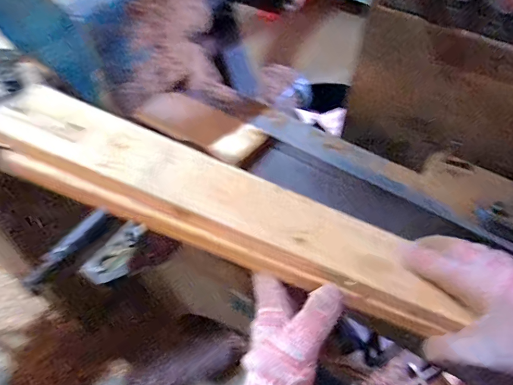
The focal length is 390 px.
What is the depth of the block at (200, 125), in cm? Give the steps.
Edge pixels: (146, 101), (255, 151)
Actual size ≈ 18.7 cm
Size in the image = √((255 − 146)² + (151 − 101)²) = 120 px
Distance = focal length × actual size / size in the image = 390 × 18.7 / 120 = 60.8 cm
